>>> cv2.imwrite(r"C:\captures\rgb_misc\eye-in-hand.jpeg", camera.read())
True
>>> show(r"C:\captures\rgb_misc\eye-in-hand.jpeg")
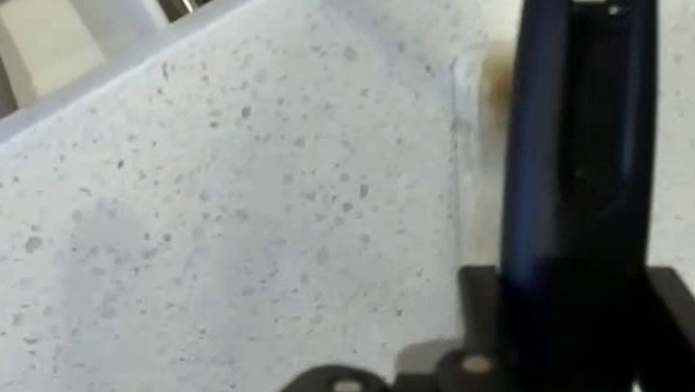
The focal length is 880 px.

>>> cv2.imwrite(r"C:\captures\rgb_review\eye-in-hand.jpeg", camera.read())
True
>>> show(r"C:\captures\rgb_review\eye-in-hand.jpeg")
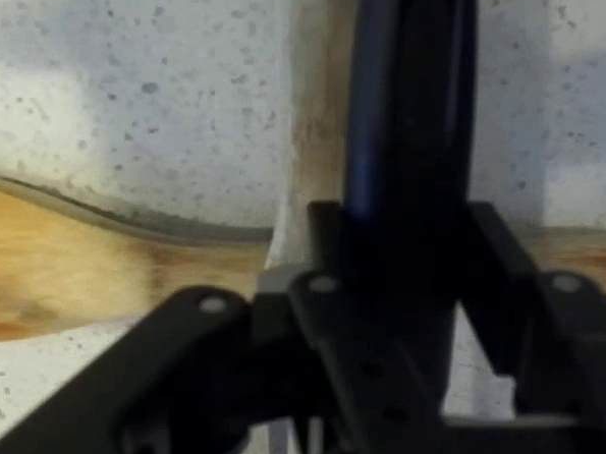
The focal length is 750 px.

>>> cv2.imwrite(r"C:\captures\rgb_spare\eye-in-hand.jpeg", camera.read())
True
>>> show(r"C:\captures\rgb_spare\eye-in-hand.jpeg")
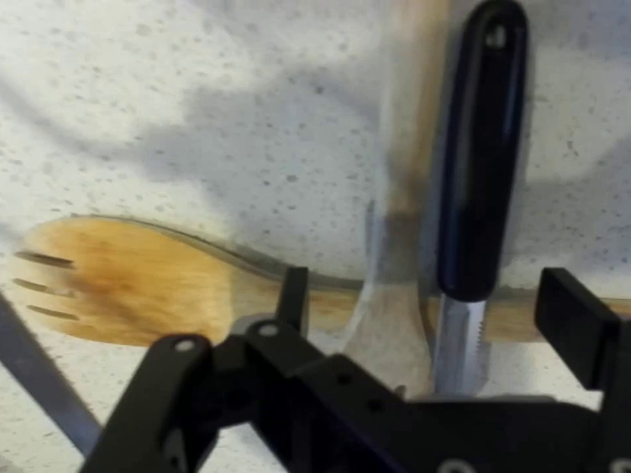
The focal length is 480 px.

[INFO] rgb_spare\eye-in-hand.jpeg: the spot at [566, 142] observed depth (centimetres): 20.1
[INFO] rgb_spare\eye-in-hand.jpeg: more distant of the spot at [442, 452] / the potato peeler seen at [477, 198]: potato peeler seen at [477, 198]
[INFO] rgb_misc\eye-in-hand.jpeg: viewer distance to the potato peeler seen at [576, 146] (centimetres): 15.5
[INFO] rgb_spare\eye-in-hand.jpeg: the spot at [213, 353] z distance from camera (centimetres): 11.6
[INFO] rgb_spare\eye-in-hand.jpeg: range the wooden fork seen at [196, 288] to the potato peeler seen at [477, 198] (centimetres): 11.9
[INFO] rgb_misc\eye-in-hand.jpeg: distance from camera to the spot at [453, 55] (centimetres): 31.7
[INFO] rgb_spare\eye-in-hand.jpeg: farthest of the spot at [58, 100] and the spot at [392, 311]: spot at [392, 311]
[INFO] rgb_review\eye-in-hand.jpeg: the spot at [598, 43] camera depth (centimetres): 22.3
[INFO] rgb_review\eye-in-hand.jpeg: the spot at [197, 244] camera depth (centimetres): 22.2
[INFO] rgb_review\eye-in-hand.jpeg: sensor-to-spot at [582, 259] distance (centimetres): 26.1
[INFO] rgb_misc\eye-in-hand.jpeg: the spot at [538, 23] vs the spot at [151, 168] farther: spot at [151, 168]
